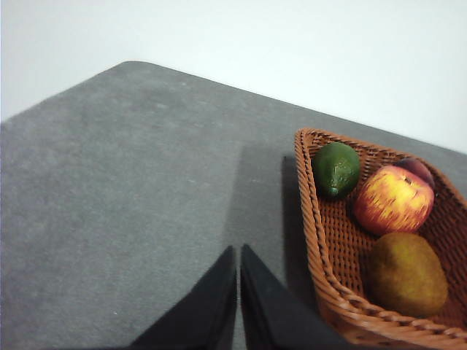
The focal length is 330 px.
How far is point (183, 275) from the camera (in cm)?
26.0
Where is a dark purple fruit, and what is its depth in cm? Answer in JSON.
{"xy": [417, 166], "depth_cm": 38.9}
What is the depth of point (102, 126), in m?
0.422
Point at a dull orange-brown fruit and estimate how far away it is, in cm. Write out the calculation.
Position in the image: (407, 274)
Opposite edges: (362, 265), (446, 281)
Size in the image = √((446 − 362)² + (281 − 265)²) = 86 px
Actual size ≈ 7.0 cm
Distance from the camera = focal length × actual size ÷ size in the image = 330 × 7.0 ÷ 86 = 26.9 cm
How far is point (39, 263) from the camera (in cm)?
23.6
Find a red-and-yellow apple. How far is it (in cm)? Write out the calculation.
Position in the image: (394, 199)
Opposite edges: (374, 233), (411, 172)
Size in the image = √((411 − 374)² + (233 − 172)²) = 71 px
Actual size ≈ 7.4 cm
Distance from the camera = focal length × actual size ÷ size in the image = 330 × 7.4 ÷ 71 = 34.4 cm
